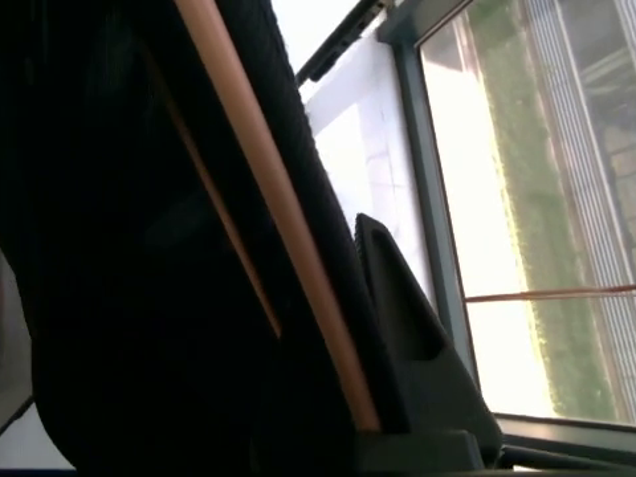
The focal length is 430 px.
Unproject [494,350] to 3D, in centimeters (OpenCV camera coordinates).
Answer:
(56.6, 35.8, 138.1)

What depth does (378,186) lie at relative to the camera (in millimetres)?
1491

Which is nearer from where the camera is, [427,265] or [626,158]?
[626,158]

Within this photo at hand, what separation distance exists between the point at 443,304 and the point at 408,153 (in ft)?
1.833

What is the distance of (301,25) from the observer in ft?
4.801

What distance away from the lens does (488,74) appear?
4.637 feet

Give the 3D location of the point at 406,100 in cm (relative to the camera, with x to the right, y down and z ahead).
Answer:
(33.4, -52.3, 163.4)

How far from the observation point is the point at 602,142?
1.111m

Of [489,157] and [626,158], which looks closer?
[626,158]

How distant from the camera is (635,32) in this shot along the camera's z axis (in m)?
1.043

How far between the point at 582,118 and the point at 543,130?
0.110m

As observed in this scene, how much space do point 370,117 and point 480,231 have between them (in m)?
0.550

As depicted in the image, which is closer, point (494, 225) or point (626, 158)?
point (626, 158)

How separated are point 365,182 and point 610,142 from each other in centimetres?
69.1

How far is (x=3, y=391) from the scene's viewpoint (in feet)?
2.236

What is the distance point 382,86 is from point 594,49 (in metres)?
0.689

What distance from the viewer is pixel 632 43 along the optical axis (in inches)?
41.29

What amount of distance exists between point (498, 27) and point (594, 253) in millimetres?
774

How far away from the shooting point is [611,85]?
109.2cm

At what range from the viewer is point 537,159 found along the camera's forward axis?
4.151 ft

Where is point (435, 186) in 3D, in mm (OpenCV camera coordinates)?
(417, -186, 1538)
